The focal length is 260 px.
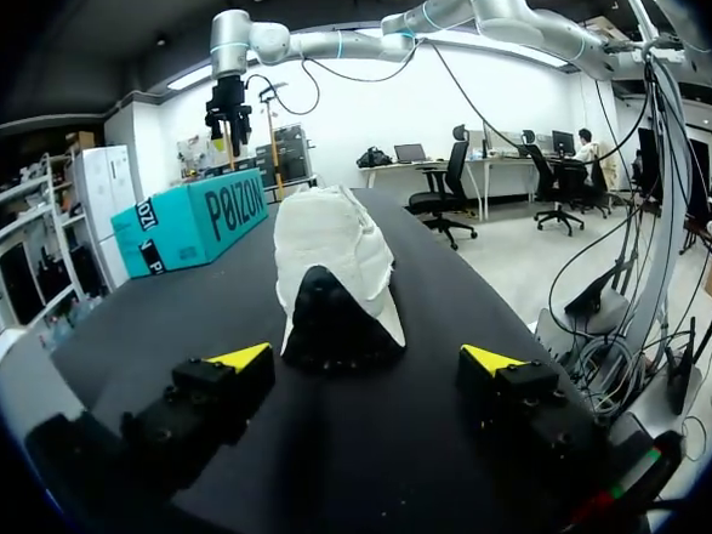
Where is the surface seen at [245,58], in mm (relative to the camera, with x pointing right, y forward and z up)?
(-280, 432, 513)

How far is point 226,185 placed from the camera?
0.514 meters

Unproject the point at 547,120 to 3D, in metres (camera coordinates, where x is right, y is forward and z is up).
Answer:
(3.010, 2.672, 2.286)

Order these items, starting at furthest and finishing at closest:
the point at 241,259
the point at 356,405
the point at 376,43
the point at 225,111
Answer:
the point at 376,43, the point at 225,111, the point at 241,259, the point at 356,405

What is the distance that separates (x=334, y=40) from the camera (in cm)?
50.5

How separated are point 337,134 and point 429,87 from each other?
54.50 inches

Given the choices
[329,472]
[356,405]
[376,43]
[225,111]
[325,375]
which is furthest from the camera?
[376,43]

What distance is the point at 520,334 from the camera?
165mm

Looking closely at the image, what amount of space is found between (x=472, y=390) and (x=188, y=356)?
237 mm

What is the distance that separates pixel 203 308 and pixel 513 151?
3929 mm

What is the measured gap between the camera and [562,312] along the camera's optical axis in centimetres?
69.1

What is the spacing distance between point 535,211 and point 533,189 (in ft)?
1.760

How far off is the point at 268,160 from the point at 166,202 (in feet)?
8.687

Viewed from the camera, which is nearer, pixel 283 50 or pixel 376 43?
pixel 283 50

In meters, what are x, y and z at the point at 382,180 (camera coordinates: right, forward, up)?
(0.356, 3.291, 1.164)

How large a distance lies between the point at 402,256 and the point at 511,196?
154.49 inches

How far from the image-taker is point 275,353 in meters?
0.195

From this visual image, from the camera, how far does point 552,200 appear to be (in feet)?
6.972

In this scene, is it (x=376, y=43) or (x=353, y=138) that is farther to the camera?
(x=353, y=138)

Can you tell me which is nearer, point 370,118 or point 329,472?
point 329,472

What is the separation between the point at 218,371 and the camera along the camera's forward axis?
0.070 metres

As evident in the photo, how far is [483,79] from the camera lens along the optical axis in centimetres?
251.8

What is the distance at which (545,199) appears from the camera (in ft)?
7.195
